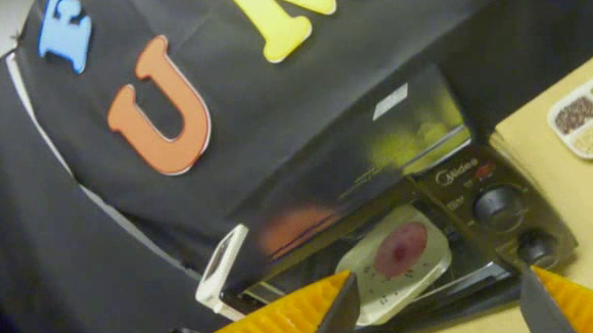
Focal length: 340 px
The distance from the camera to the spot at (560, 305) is 8.1 centimeters.
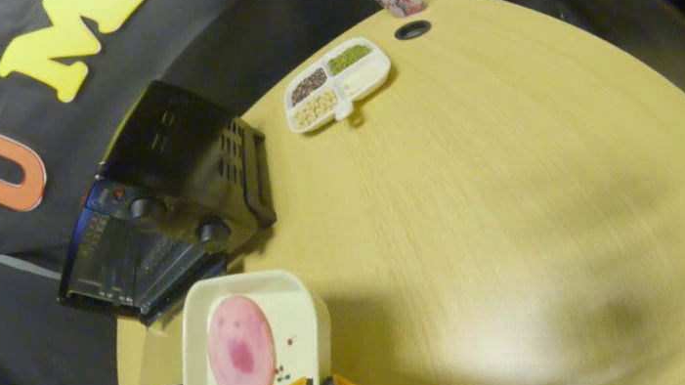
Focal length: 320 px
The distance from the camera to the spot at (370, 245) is 24.8 centimeters.
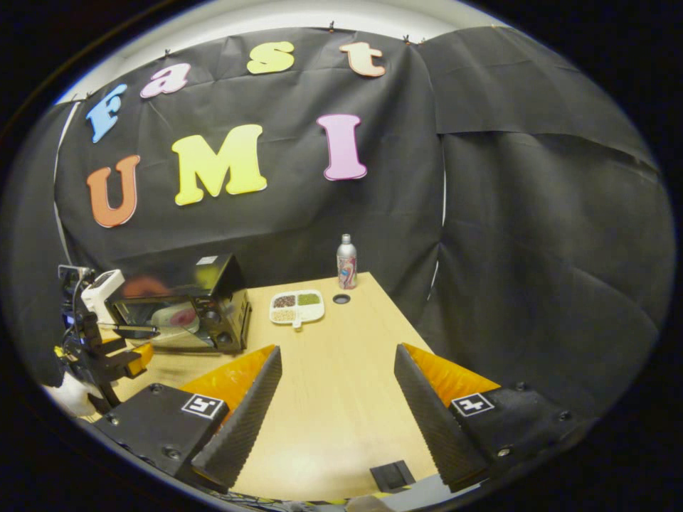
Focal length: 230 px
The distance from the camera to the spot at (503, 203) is 56.4 centimeters.
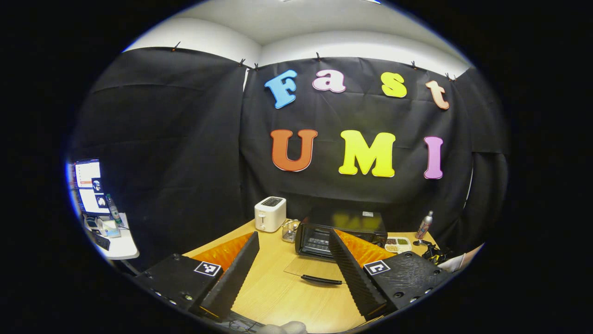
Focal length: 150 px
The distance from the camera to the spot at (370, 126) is 73.7 centimeters.
